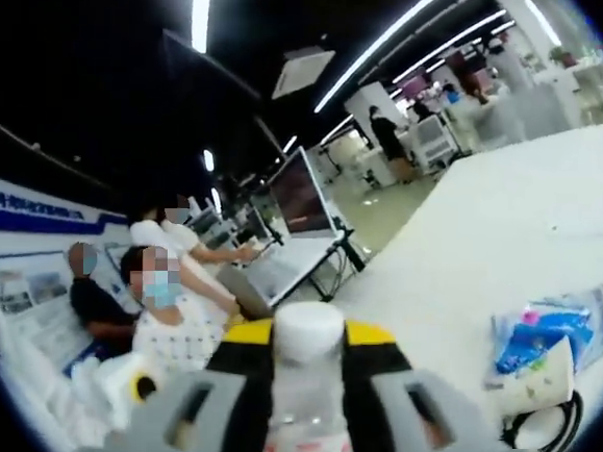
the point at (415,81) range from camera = 2424 millimeters
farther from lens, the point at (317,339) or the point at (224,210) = the point at (224,210)
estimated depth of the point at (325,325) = 98 millimeters
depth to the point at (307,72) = 2673 millimeters
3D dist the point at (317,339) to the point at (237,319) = 1098 millimeters
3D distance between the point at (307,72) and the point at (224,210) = 3534 millimeters
